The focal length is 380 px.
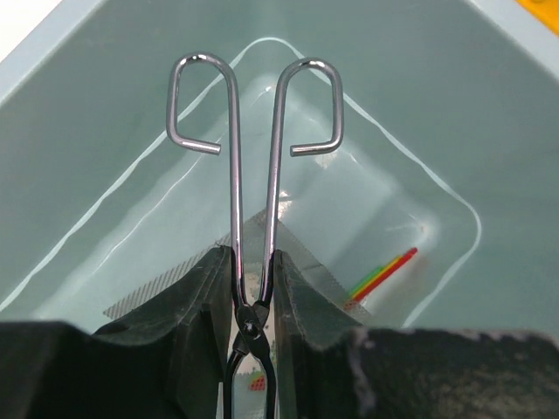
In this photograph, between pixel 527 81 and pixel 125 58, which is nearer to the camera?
pixel 527 81

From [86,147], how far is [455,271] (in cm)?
24.3

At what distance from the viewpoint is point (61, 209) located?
198 millimetres

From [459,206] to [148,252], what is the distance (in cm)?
20.5

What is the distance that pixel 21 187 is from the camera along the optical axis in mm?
159

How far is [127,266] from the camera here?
9.95 inches

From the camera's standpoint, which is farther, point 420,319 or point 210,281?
point 420,319

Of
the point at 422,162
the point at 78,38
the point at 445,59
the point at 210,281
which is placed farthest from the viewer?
the point at 422,162

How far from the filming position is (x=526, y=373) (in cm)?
3.1

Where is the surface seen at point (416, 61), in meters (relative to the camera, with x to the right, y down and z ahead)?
(0.061, -0.066, 0.171)

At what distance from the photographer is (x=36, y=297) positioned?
0.230 m

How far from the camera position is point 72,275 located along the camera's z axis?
24.5 cm

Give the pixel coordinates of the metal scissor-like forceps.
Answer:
(236, 175)

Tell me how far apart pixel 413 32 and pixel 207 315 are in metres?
0.140

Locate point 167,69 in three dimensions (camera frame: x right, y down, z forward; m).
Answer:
(-0.058, -0.072, 0.192)

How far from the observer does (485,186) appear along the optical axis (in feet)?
0.692

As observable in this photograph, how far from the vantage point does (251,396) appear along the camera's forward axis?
24.9cm

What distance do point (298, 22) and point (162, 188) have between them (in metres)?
0.134
